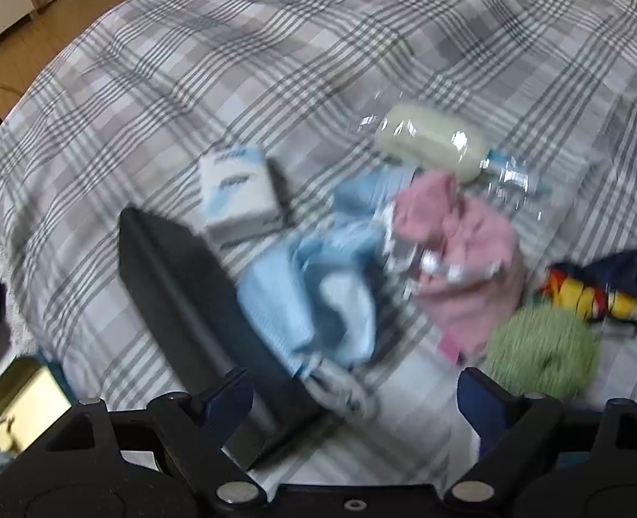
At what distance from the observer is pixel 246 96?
325 mm

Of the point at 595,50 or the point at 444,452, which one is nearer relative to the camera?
the point at 444,452

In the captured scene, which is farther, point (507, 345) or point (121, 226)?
point (121, 226)

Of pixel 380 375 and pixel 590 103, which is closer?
pixel 380 375

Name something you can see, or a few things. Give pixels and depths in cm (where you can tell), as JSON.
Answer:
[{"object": "wrapped cream bar", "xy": [429, 141], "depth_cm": 27.7}, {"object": "pink pouch", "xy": [460, 263], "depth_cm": 18.4}, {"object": "small white tissue box", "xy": [237, 195], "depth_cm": 26.1}, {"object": "black case", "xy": [192, 317], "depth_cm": 18.7}, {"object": "striped colourful sock", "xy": [605, 290], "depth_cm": 19.0}, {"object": "green knitted ring", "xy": [545, 351]}]

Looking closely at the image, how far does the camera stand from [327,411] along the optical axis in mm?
216

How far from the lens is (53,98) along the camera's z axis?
1.288 ft

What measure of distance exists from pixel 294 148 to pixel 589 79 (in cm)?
35.4

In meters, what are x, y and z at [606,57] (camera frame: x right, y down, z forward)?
(0.338, -0.253, 0.345)

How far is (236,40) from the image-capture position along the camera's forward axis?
35.9 centimetres

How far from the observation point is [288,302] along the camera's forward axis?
7.62 inches

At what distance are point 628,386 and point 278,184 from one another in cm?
28.9

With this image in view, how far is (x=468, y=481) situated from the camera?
5.9 centimetres

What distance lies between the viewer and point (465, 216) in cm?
19.6

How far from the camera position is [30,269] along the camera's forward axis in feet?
0.983

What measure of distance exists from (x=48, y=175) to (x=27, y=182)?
0.024 meters

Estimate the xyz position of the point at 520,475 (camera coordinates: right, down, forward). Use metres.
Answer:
(0.036, 0.039, 0.058)

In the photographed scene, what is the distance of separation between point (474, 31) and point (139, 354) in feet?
1.439
